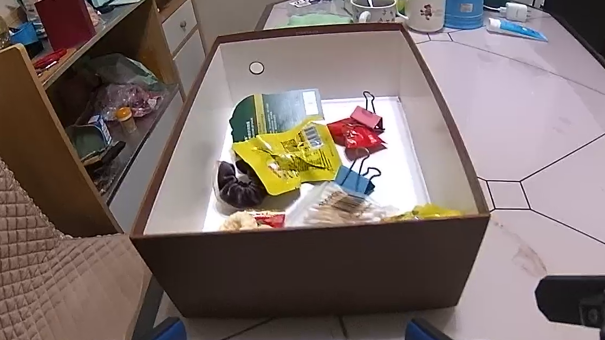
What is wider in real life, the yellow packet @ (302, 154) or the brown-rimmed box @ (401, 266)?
The brown-rimmed box.
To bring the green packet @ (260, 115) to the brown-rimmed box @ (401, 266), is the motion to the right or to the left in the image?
Right.
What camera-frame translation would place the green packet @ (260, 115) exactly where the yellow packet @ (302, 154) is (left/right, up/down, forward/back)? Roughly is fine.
Right 49 millimetres, then down 53 millimetres, then back 30 millimetres.
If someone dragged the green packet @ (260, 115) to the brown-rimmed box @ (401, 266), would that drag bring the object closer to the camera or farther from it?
Closer.
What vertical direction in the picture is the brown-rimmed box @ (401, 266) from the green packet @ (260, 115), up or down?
Down.
